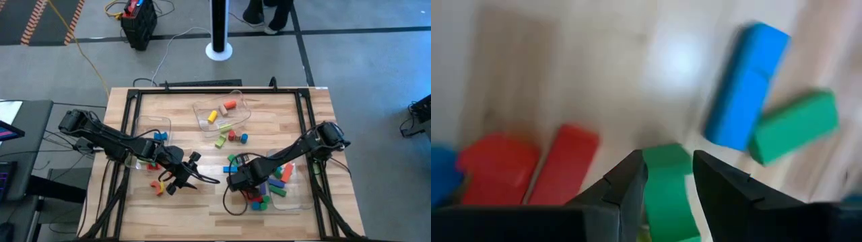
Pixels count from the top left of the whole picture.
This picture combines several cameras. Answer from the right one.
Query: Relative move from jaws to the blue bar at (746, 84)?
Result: The move is 1.8 inches right, 1.2 inches up and 1.3 inches forward.
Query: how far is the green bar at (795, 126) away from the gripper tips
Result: Around 3.6 inches, I'd say.
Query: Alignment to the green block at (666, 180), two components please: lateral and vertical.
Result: 0.1 inches left and 0.5 inches down.
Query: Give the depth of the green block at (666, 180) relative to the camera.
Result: The green block at (666, 180) sits about 4.5 inches away.
